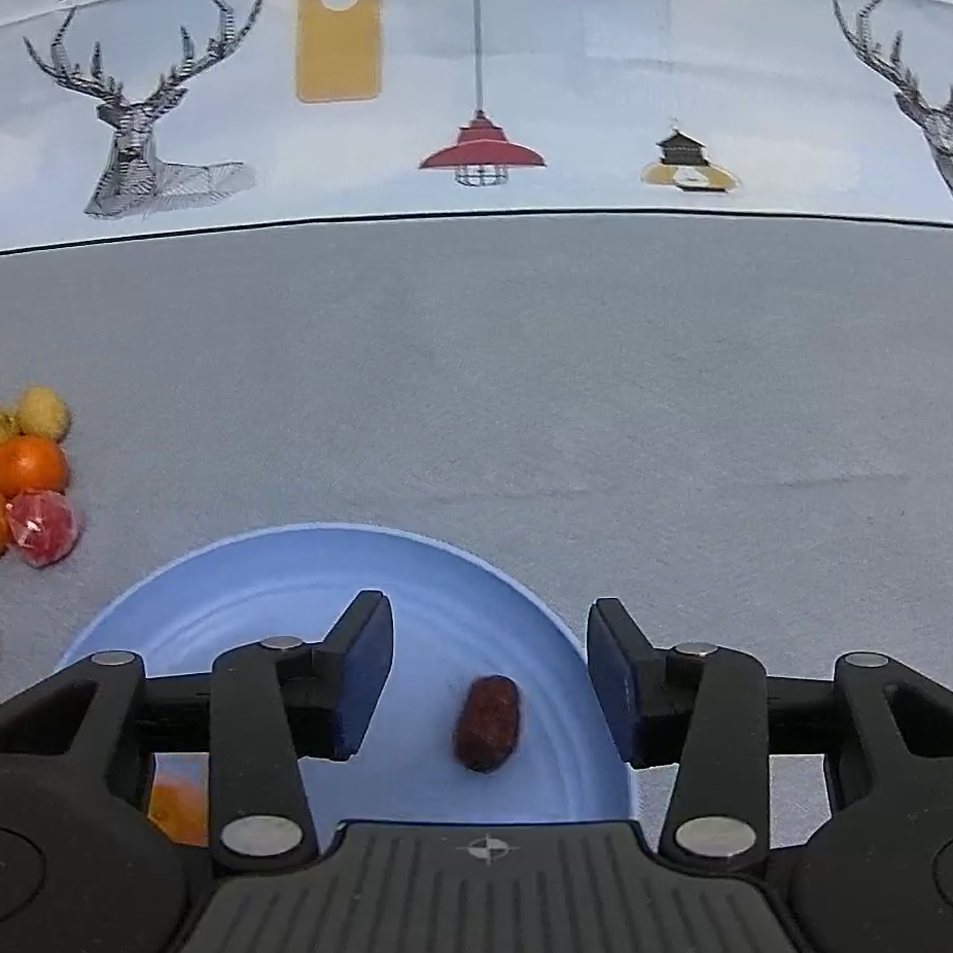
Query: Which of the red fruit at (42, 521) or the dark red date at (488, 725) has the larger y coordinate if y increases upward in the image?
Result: The red fruit
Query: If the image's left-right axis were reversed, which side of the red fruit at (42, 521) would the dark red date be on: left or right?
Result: Left
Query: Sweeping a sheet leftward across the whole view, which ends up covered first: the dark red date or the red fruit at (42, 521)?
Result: The dark red date
